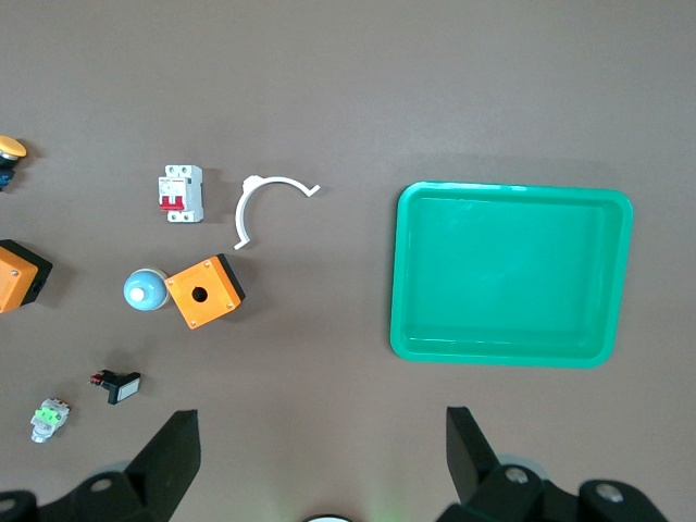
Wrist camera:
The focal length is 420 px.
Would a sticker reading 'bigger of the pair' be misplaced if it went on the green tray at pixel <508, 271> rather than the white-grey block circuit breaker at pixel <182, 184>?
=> No
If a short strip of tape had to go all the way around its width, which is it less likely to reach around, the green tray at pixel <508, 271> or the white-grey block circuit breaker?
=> The green tray
